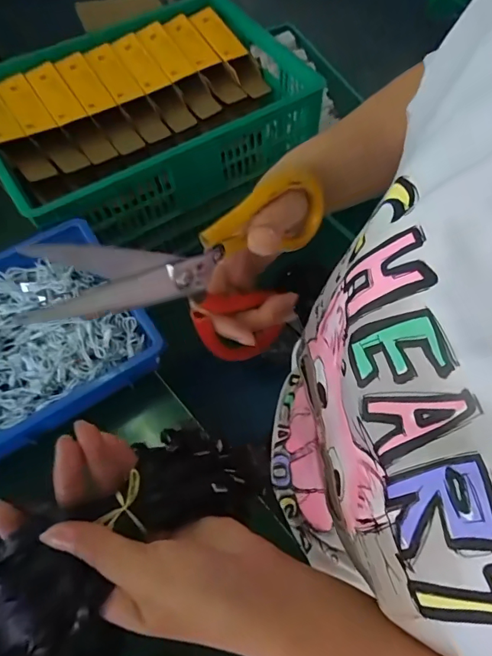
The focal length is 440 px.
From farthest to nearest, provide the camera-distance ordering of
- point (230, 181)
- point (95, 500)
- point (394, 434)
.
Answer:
1. point (230, 181)
2. point (95, 500)
3. point (394, 434)

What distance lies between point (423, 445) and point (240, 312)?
0.529 ft

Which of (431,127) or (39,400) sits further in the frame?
(39,400)

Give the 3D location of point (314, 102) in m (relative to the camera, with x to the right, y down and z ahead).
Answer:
(0.152, -0.477, 0.944)

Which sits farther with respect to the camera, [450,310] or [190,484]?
[190,484]

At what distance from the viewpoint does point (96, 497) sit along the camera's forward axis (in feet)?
0.834

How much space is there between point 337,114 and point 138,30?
85.6 cm

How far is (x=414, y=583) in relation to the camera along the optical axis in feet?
0.571

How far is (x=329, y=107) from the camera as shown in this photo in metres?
1.639

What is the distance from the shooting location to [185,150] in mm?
867

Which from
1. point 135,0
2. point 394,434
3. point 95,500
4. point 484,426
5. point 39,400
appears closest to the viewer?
point 484,426

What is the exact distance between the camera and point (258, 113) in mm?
881

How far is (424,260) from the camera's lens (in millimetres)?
194

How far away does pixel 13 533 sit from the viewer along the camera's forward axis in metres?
0.247

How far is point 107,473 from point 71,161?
35.78 inches

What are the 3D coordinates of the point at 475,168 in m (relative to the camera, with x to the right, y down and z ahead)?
(0.099, -0.068, 0.185)

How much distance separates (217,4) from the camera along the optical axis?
43.79 inches

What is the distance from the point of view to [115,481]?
262 millimetres

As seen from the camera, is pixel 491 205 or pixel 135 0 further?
pixel 135 0

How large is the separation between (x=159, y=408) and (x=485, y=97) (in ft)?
2.094

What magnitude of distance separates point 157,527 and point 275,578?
2.89 inches

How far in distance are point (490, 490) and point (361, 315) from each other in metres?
0.095

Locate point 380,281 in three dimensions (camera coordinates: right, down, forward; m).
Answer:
(0.065, -0.022, 0.207)
